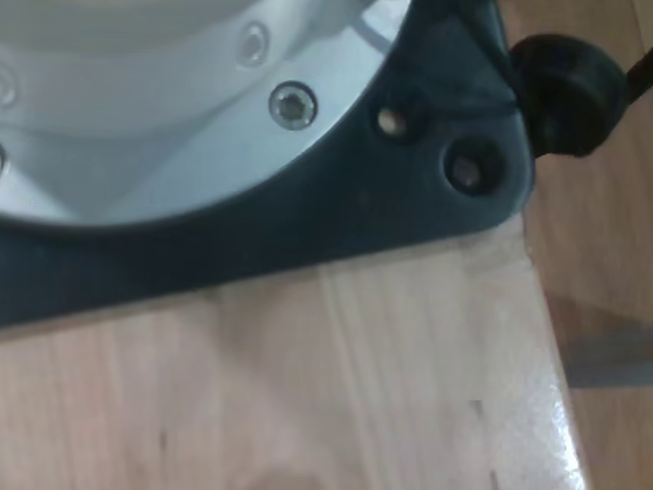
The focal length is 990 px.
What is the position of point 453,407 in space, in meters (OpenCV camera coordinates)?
(0.024, 0.031, 0.189)

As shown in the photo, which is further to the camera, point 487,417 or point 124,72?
point 487,417

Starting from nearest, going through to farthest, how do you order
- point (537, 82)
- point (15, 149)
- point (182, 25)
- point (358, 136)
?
point (182, 25)
point (15, 149)
point (358, 136)
point (537, 82)

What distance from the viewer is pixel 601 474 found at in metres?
1.019

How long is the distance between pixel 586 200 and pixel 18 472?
0.999 meters

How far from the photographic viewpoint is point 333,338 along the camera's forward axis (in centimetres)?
18.7

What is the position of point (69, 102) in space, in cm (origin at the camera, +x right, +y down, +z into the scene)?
(-3.0, -1.7, 11.8)

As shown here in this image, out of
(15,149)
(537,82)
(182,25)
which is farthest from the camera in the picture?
(537,82)

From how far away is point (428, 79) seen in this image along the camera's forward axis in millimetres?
176

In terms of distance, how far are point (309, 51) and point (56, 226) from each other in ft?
0.190

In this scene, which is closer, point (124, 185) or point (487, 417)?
point (124, 185)

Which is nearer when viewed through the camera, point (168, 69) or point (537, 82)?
point (168, 69)

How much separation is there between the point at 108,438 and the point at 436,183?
0.252 feet

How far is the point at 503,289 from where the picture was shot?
194 millimetres

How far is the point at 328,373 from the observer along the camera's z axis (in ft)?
0.609

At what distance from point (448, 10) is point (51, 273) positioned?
0.268 ft

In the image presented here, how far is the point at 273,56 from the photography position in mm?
121

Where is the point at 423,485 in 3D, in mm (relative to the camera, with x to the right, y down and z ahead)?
(18, 45, 186)

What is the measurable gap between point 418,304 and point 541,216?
93.0 centimetres

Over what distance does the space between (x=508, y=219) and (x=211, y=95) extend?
8.8 centimetres

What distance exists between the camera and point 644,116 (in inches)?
44.78

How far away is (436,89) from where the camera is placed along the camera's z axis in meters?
0.177

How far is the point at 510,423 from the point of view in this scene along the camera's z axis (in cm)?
19.1
